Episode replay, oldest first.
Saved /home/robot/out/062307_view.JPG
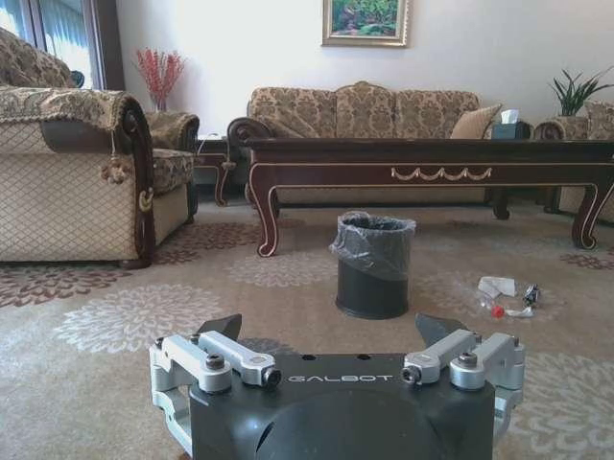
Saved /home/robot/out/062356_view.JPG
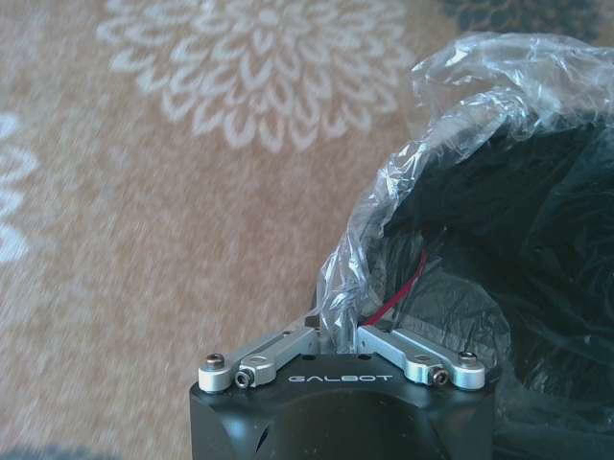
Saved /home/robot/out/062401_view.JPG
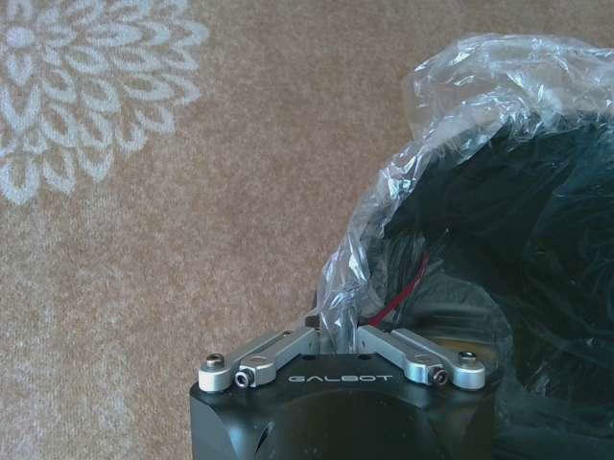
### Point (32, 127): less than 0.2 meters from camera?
no

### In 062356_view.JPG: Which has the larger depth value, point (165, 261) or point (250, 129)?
point (250, 129)

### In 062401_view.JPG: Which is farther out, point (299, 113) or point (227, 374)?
point (299, 113)

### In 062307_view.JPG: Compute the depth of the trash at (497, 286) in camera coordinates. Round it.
1.2 meters

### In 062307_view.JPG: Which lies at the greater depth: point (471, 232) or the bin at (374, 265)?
point (471, 232)

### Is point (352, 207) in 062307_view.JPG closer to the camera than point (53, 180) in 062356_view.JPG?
no

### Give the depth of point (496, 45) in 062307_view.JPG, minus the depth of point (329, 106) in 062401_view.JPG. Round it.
3.0 meters

